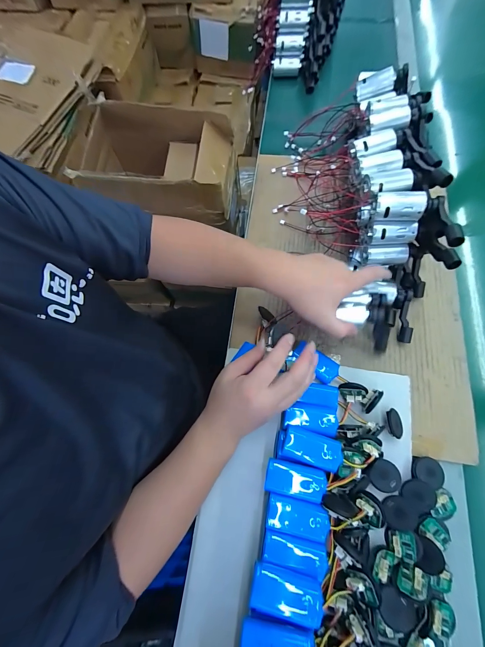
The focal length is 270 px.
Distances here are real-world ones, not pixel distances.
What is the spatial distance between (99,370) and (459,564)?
0.504 m

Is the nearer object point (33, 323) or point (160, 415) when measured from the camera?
point (33, 323)

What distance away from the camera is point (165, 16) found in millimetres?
934

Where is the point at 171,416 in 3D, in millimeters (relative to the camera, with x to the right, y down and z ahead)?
(-110, 143, 412)

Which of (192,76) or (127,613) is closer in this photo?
(127,613)

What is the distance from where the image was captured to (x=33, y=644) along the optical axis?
0.635 feet

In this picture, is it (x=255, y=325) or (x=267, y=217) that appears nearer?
(x=255, y=325)

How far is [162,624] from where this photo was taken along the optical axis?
1.594 feet

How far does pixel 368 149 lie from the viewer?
1.297ft

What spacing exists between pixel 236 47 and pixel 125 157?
0.669 meters

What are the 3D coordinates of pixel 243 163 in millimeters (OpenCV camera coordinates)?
(3, -533, 891)

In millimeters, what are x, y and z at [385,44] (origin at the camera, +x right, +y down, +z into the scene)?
(367, -714, 685)

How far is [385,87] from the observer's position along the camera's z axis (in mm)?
457

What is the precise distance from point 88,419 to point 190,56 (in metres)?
1.385

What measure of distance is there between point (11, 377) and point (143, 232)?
214mm

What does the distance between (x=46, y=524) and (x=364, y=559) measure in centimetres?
31.4

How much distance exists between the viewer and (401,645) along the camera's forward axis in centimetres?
29.6

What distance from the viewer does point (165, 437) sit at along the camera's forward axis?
0.382 m

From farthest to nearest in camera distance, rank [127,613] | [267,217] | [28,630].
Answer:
1. [267,217]
2. [127,613]
3. [28,630]

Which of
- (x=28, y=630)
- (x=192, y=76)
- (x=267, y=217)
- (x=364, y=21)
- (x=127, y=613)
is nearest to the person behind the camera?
(x=28, y=630)

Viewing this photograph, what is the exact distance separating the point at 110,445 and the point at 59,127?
79.9 cm

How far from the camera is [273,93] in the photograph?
24.95 inches

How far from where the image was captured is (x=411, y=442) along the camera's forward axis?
1.190ft
